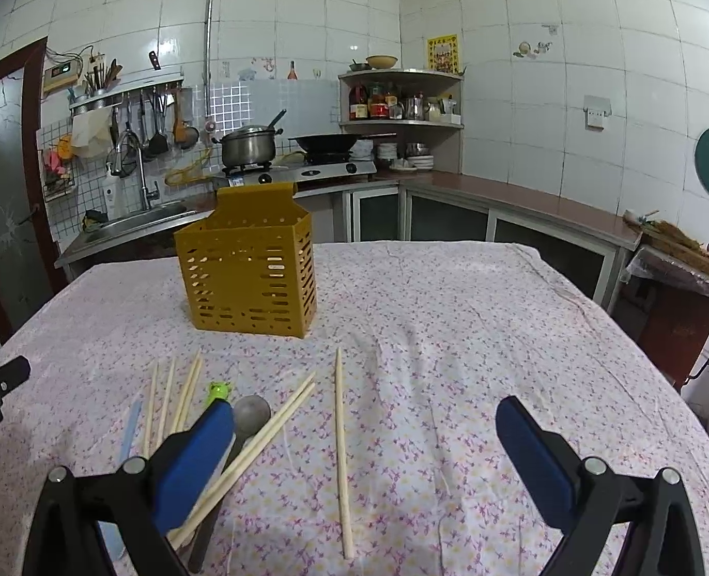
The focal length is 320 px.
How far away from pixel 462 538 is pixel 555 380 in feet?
0.656

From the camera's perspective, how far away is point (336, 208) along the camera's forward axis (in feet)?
4.656

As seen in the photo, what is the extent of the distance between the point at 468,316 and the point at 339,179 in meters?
1.179

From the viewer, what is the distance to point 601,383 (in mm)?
258

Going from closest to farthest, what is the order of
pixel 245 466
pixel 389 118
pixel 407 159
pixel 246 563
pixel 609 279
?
pixel 246 563, pixel 245 466, pixel 609 279, pixel 389 118, pixel 407 159

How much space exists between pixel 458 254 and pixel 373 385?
0.381 metres

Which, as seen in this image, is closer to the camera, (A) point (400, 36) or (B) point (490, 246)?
(B) point (490, 246)

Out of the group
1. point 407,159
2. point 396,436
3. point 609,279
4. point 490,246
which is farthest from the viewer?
point 407,159

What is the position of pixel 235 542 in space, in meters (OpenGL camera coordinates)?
(-0.082, -0.168, -0.151)

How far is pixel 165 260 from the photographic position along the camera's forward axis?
2.015ft

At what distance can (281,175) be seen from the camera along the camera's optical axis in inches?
48.64

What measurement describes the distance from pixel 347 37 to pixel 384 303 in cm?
201.8

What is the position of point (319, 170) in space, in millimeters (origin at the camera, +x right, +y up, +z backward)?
(-156, 513, -1324)

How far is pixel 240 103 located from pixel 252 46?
36.6cm

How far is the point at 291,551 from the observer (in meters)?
0.149

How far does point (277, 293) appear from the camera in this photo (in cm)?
35.0

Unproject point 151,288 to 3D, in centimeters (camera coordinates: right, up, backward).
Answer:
(-36.1, 0.4, -48.4)

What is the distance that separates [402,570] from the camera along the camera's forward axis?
5.34 inches

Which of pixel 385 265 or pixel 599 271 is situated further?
pixel 599 271

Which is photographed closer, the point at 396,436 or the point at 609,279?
the point at 396,436

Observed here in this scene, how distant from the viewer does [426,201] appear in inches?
57.41

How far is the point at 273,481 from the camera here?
0.656ft

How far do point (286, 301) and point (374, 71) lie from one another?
5.780 feet
